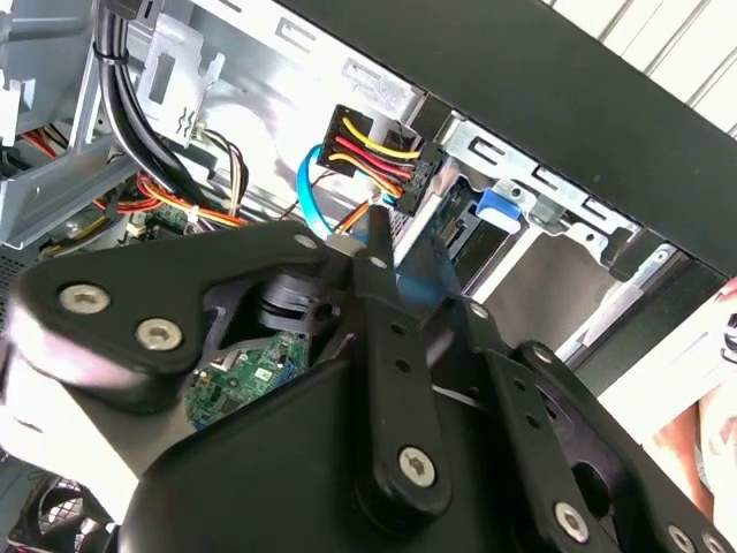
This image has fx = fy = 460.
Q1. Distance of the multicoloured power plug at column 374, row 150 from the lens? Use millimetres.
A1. 157 mm

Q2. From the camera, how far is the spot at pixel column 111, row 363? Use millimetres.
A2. 63 mm

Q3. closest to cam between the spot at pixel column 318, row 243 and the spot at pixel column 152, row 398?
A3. the spot at pixel column 152, row 398

